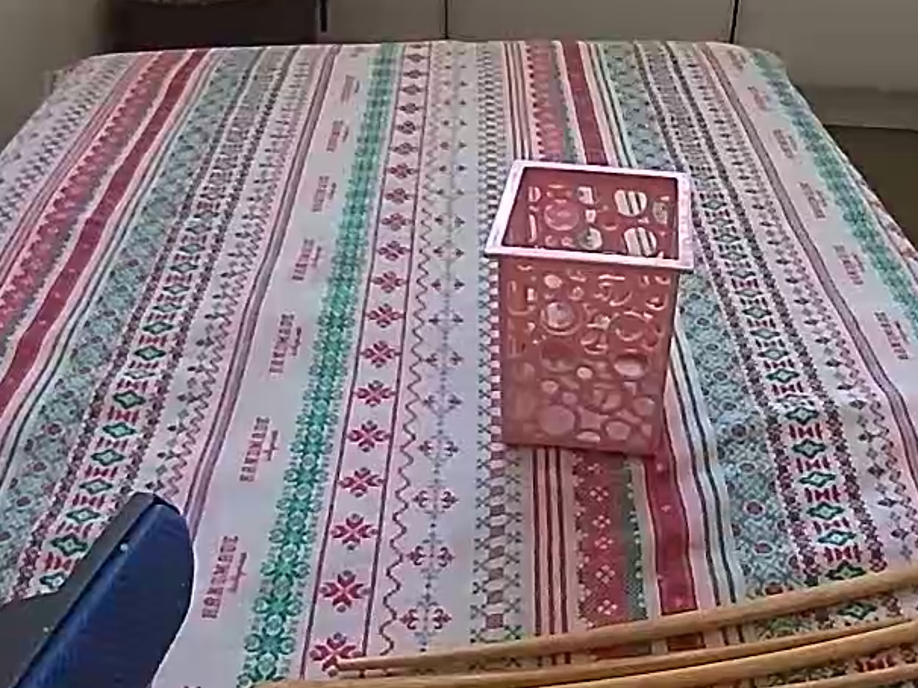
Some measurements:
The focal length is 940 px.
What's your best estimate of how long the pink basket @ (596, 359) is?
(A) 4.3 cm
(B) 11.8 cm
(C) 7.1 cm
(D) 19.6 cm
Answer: (B)
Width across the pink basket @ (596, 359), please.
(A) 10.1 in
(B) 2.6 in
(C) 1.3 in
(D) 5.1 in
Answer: (B)
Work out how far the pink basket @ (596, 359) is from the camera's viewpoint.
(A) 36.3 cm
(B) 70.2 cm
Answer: (A)
